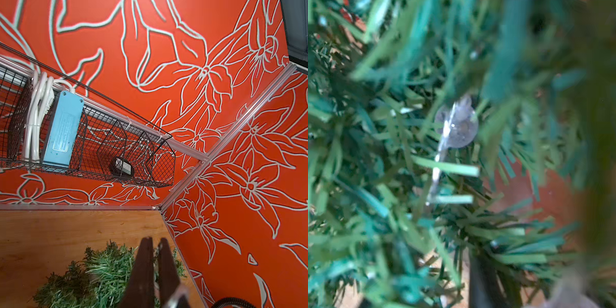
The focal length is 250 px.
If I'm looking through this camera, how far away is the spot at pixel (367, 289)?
about 6.4 cm

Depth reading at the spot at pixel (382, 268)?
about 6.2 cm

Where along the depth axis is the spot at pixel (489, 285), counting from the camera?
about 8.3 cm

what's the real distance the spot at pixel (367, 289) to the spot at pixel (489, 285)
about 3.7 cm

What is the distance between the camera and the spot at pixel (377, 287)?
about 6.3 cm

